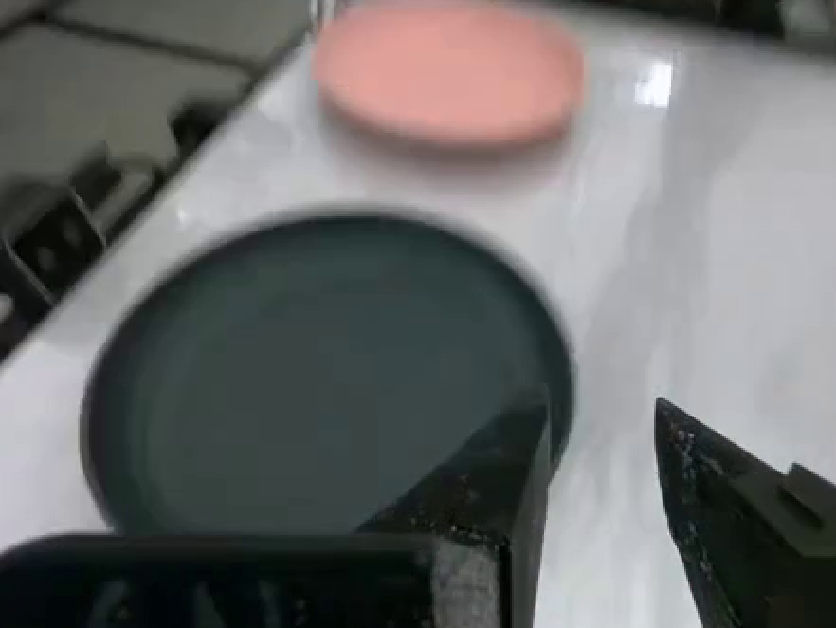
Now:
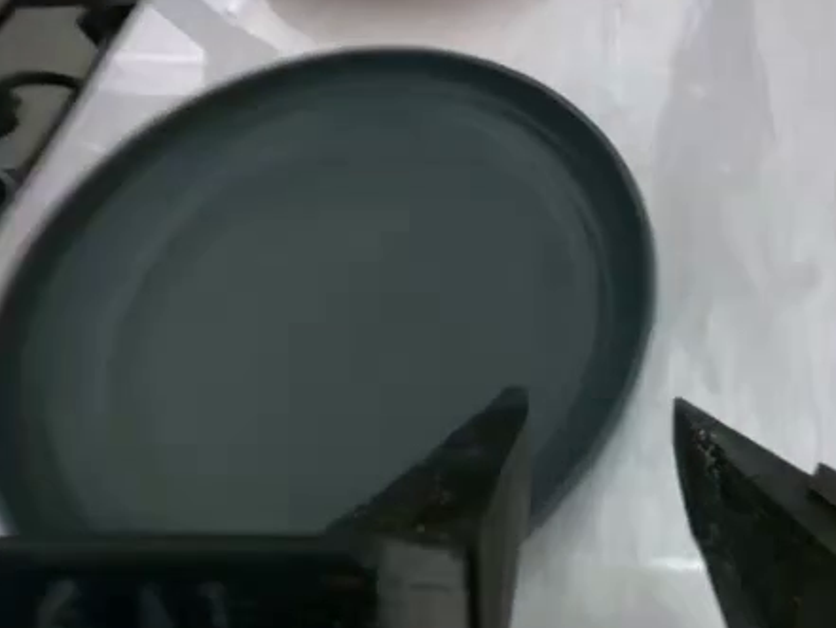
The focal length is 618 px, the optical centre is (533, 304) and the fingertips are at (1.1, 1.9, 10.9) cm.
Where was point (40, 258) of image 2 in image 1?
[132, 329]
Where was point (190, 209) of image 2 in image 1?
[246, 307]
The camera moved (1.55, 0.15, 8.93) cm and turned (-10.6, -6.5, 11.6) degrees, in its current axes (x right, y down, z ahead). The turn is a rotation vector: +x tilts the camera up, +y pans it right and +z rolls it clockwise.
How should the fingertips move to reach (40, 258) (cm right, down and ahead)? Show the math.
Same point in image 1: (132, 329)
Lens distortion: small
With the camera's turn undone = (132, 329) rotated by (10.6, 6.5, -11.6) degrees = (226, 285)
Parallax in x = 226 - 40 = 186 px
Pixels from centre = 226 - 533 = -307 px
Depth = (focal length * move right - pixels from centre * move ahead) / parallax = (618 * 1.55 - (-307) * 8.93) / 186 = (957.9 - (-2741.51)) / 186 = 3699.41 / 186 = 19.9 cm
Right of the camera ≈ -16.1 cm
Down from the camera ≈ -1.5 cm
Offset = (right, down, depth) - fingertips = (-16.1, -1.5, 19.9) - (1.1, 1.9, 10.9) = (-17.2, -3.4, 9.0) cm
Would the fingertips close on that exact spot? no
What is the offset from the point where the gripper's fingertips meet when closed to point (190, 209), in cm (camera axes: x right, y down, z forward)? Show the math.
Same point in image 1: (246, 307)
Lens distortion: small
With the camera's turn undone = (246, 307) rotated by (10.6, 6.5, -11.6) degrees = (320, 244)
Parallax in x = 320 - 190 = 130 px
Pixels from centre = 320 - 533 = -213 px
Depth = (focal length * move right - pixels from centre * move ahead) / parallax = (618 * 1.55 - (-213) * 8.93) / 130 = (957.9 - (-1902.09)) / 130 = 2859.99 / 130 = 22.0 cm
Right of the camera = (x - centre x) * depth / focal length = (190 - 533) * 22.0 / 618 = -12.2 cm
Down from the camera = (y - centre y) * depth / focal length = (209 - 304) * 22.0 / 618 = -3.4 cm
Offset = (right, down, depth) - fingertips = (-12.2, -3.4, 22.0) - (1.1, 1.9, 10.9) = (-13.3, -5.3, 11.1) cm
Would the fingertips close on that exact spot? no
